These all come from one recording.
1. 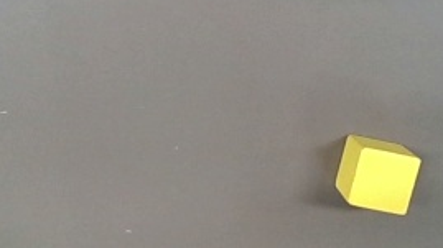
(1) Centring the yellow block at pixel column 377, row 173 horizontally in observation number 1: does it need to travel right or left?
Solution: Left
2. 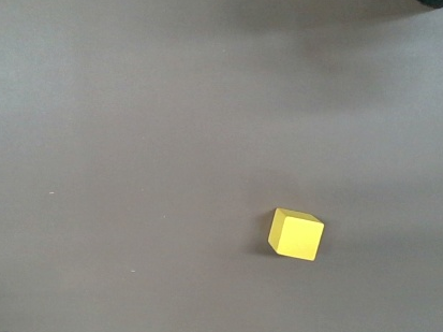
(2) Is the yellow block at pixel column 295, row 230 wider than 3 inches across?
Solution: No
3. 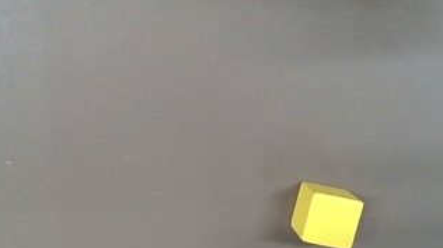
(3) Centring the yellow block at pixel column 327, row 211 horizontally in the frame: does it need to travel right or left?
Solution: Left
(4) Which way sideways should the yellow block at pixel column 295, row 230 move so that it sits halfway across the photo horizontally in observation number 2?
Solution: Left
